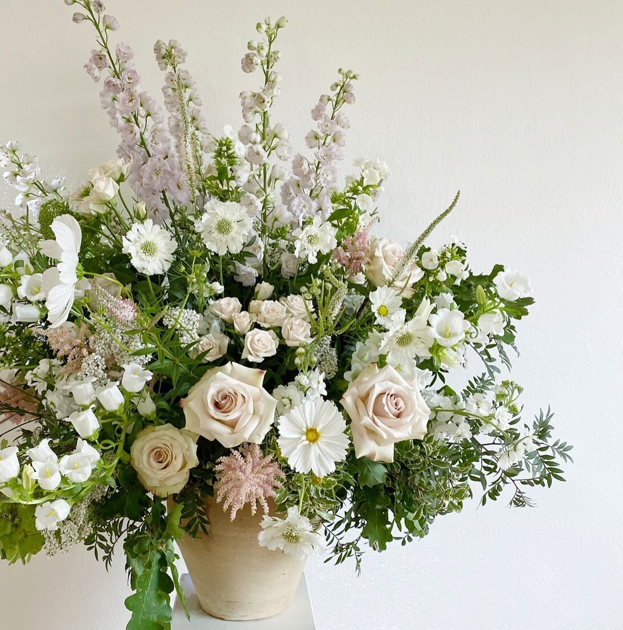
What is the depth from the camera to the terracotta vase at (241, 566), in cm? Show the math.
Edge pixels: (183, 560), (304, 561)
Real span across the line of sight ≈ 16.3 cm
Apparent span = sqrt((304 - 183)^2 + (561 - 560)^2) = 121 px
Focal length ≈ 620 px
Depth = focal length * real span / apparent span = 620 * 16.3 / 121 = 83.5 cm
